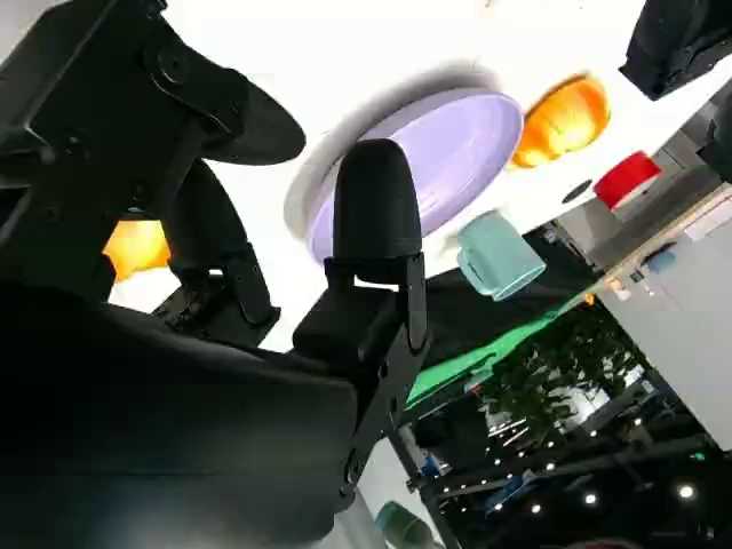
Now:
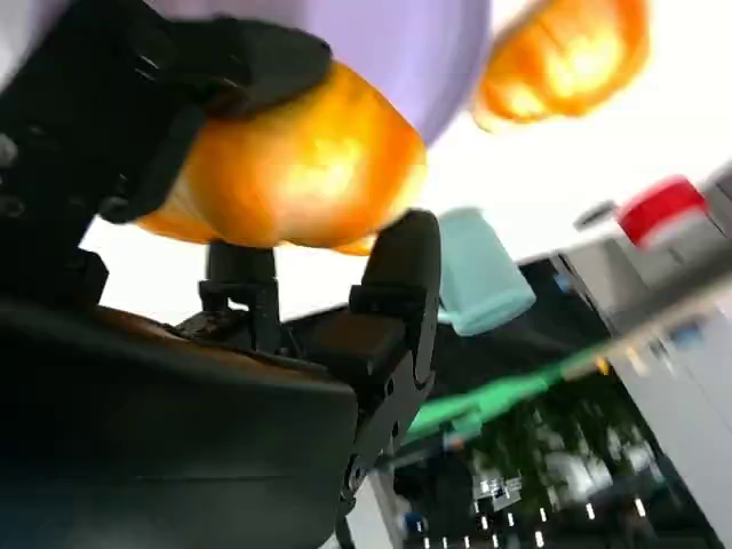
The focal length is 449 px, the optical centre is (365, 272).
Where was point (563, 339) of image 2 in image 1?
[559, 285]
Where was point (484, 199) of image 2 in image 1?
[501, 202]
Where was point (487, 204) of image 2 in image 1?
[503, 204]
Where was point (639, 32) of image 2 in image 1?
[601, 111]
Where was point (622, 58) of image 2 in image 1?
[594, 128]
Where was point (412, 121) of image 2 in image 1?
[468, 180]
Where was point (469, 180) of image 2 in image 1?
[493, 196]
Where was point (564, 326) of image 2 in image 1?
[558, 275]
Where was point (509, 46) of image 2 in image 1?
[525, 128]
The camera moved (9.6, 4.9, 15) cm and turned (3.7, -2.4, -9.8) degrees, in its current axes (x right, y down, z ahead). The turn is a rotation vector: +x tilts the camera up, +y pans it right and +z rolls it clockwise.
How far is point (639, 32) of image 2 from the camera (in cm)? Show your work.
Match in image 1: (601, 111)
Lens distortion: small
Without the rotation = (601, 111) rotated by (-3.7, 2.4, 9.8) degrees = (643, 183)
Disparity in y = 183 - 32 = 151 px
Pixels from centre = 183 - 272 = -89 px
Depth = (focal length × move down - pixels from centre × move ahead) / disparity = (449 × 4.9 - (-89) × 15) / 151 = (2200.1 - (-1335)) / 151 = 3535.1 / 151 = 23.4 cm
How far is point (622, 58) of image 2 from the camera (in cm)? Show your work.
Match in image 1: (594, 128)
Lens distortion: small
Without the rotation = (594, 128) rotated by (-3.7, 2.4, 9.8) degrees = (633, 199)
Disparity in y = 199 - 58 = 141 px
Pixels from centre = 199 - 272 = -73 px
Depth = (focal length × move down - pixels from centre × move ahead) / disparity = (449 × 4.9 - (-73) × 15) / 141 = (2200.1 - (-1095)) / 141 = 3295.1 / 141 = 23.4 cm
